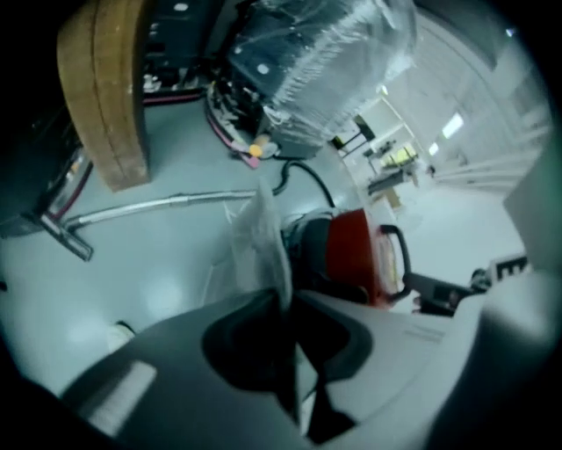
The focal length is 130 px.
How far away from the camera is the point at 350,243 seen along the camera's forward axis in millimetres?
157

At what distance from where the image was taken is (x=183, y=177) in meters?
0.424

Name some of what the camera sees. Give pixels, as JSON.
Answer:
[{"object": "dust bag", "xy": [260, 235]}]

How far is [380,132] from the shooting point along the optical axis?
381.3 cm

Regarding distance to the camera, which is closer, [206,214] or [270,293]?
[270,293]

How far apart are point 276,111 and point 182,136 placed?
1.442 feet

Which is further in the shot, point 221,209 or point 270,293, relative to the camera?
point 221,209

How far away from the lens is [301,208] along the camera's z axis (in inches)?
29.52

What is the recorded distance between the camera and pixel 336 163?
4.660 ft

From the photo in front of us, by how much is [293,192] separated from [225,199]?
1.325ft

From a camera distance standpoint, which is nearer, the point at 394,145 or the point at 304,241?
the point at 304,241

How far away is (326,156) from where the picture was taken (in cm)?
128.8

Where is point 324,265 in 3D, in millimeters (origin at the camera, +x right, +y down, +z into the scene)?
(56, 53, 164)

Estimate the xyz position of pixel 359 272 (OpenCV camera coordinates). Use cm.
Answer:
(9.0, 5.5, 13.5)

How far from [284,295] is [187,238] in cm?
42.0

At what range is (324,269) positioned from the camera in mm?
160

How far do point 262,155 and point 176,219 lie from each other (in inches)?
20.37

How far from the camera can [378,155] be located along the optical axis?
168.89 inches
